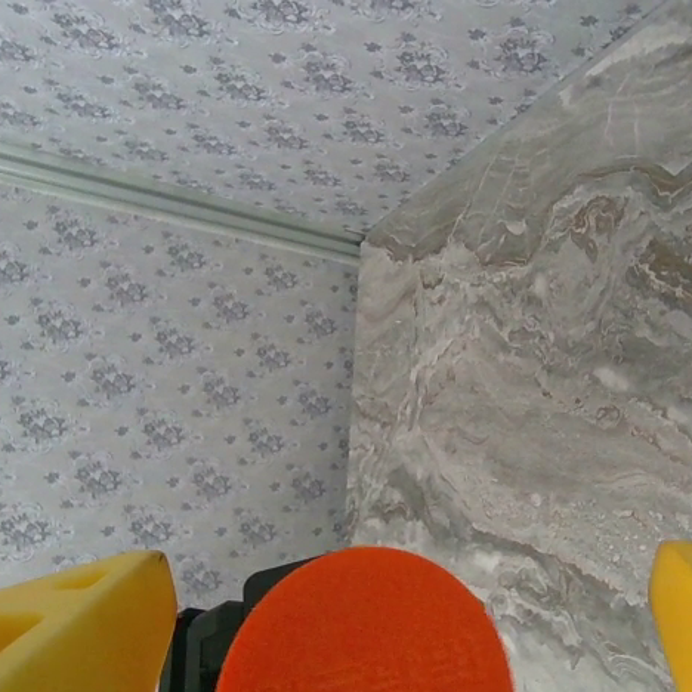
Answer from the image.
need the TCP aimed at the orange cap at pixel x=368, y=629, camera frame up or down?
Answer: down
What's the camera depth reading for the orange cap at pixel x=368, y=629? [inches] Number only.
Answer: 4.0
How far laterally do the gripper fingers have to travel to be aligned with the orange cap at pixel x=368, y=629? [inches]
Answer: 0.3 left
